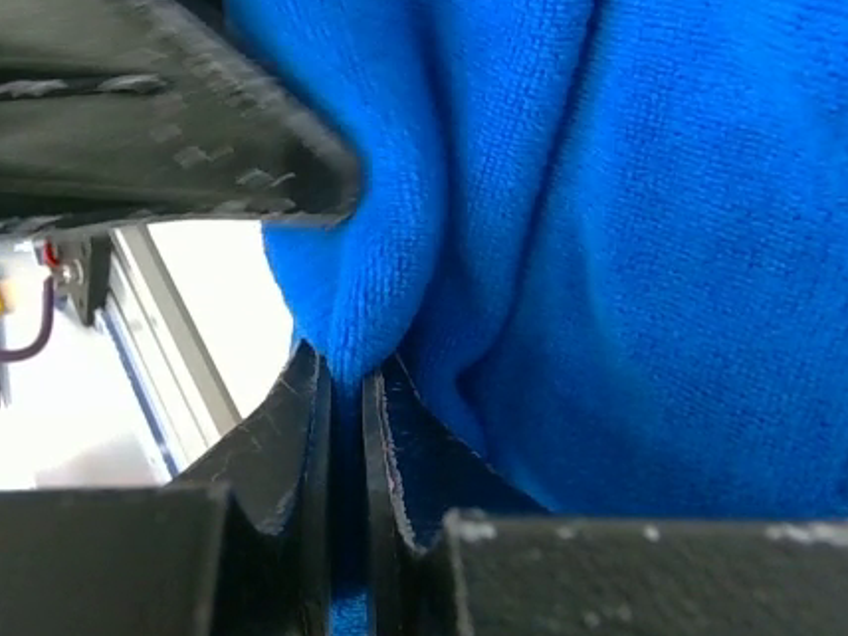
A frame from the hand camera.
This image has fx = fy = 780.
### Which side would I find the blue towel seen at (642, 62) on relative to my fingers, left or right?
The blue towel seen at (642, 62) lies to the gripper's right.

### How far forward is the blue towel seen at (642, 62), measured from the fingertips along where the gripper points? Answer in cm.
The approach-axis offset between the TCP and the blue towel seen at (642, 62) is 1.1 cm.

